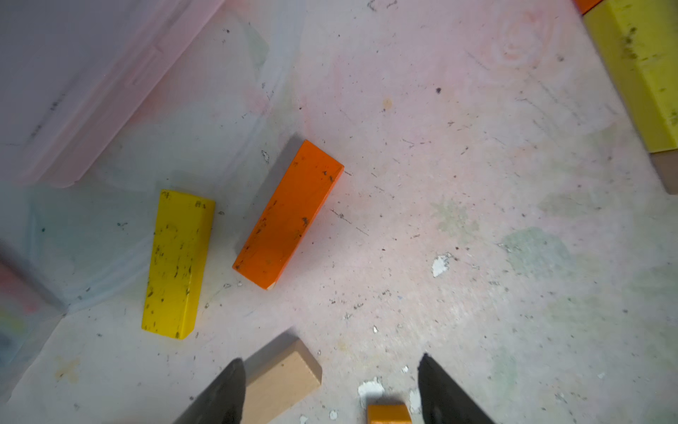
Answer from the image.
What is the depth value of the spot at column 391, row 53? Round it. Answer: 15 centimeters.
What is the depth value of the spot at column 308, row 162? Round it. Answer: 14 centimeters.
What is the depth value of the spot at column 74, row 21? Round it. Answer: 12 centimeters.
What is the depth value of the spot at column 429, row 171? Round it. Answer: 15 centimeters.
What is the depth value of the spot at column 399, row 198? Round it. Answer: 16 centimeters.
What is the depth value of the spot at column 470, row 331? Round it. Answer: 16 centimeters.
